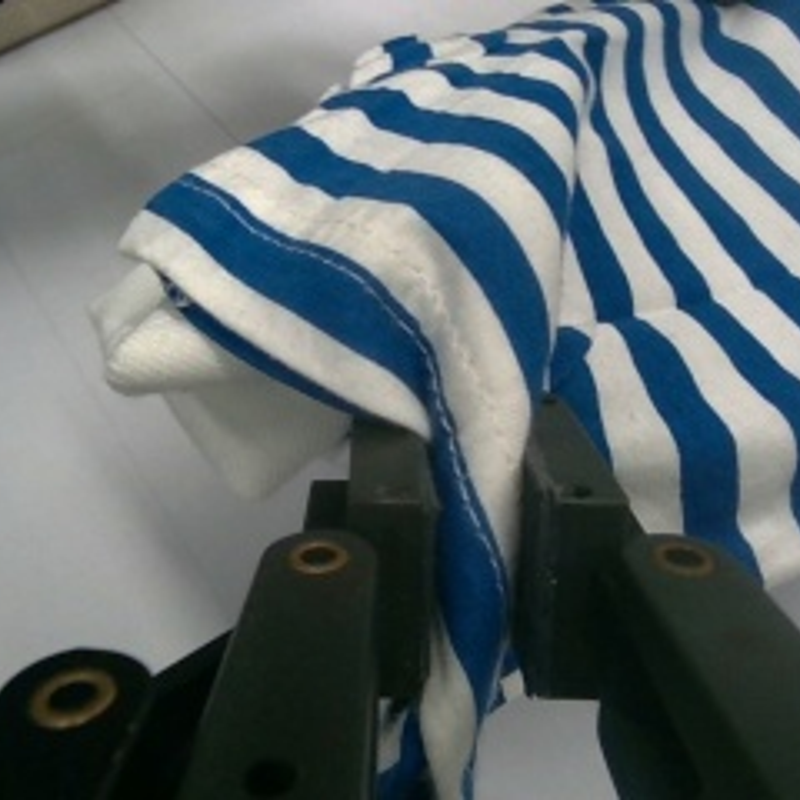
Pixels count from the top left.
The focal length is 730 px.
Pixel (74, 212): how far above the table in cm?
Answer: 0.0 cm
